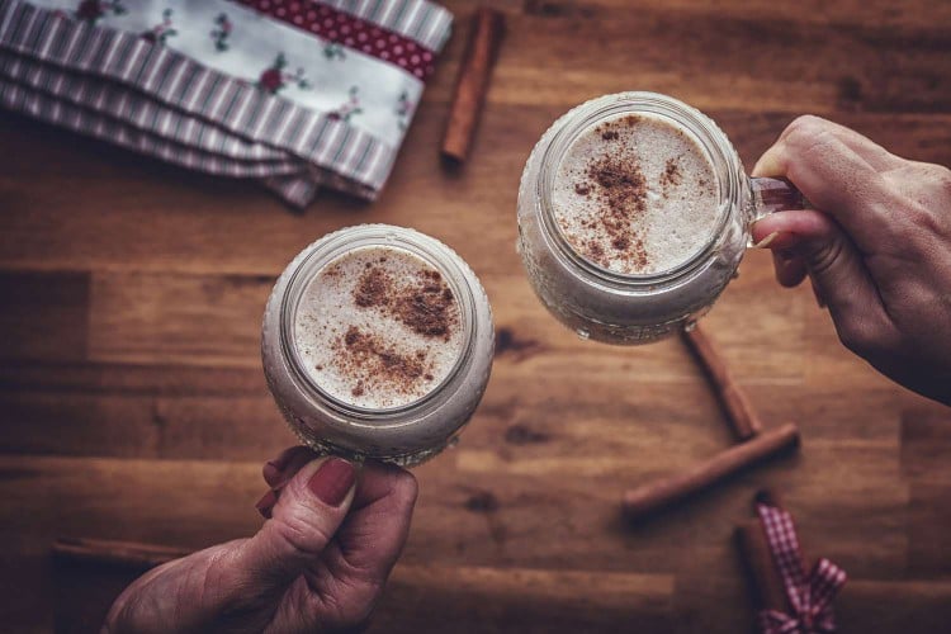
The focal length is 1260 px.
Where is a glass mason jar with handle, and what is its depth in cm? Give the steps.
Position in the image: (639, 291)
Endpoints: (533, 285), (779, 179)
Apparent size = sqrt((779 - 533)**2 + (285 - 179)**2) = 268 px
Actual size ~ 10.3 cm
Distance = focal length * actual size / apparent size = 1260 * 10.3 / 268 = 48.4 cm
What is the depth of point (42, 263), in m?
0.65
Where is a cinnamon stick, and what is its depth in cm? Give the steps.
Position in the image: (709, 472)
Endpoints: (624, 510), (798, 430)
Apparent size = sqrt((798 - 624)**2 + (510 - 430)**2) = 192 px
Actual size ~ 9.5 cm
Distance = focal length * actual size / apparent size = 1260 * 9.5 / 192 = 62.3 cm
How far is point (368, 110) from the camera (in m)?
0.63
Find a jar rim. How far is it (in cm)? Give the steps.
Position in the image: (638, 107)
Endpoints: (542, 206), (732, 145)
Apparent size = sqrt((732 - 542)**2 + (206 - 145)**2) = 200 px
Actual size ~ 7.7 cm
Distance = focal length * actual size / apparent size = 1260 * 7.7 / 200 = 48.5 cm
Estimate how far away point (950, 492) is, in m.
0.64
